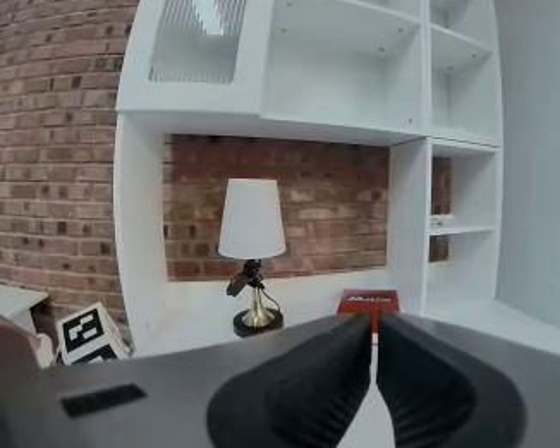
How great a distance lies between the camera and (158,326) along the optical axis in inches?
27.80

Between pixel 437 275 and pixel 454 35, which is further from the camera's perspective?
pixel 437 275

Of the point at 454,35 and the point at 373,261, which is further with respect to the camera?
the point at 373,261

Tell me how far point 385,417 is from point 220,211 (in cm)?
70.8

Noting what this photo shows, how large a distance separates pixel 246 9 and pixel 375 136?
44.5cm

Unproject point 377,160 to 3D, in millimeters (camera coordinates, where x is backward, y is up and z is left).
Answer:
(-859, 226, -337)

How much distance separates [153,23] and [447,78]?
3.109ft

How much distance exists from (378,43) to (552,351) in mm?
991

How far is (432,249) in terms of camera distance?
0.901m

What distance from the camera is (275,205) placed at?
2.067ft

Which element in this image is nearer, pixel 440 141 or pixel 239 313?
pixel 440 141

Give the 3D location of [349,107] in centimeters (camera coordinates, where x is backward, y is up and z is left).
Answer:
(-75.7, 37.4, -20.6)

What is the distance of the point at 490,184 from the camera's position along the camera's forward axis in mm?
610

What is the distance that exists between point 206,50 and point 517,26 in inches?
49.92

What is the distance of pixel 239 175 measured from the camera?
0.852 metres

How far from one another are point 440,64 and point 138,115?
925mm

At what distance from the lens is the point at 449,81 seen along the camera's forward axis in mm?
729

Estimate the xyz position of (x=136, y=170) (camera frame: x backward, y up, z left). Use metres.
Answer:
(-0.608, 0.112, 0.338)

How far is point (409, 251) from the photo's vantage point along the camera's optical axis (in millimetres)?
671

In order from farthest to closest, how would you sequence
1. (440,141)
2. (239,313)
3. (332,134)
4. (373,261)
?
(373,261) → (239,313) → (332,134) → (440,141)

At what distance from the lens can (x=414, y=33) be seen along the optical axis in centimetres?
53.0

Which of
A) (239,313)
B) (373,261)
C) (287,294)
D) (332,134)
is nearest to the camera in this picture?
(332,134)

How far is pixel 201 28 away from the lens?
0.480 m
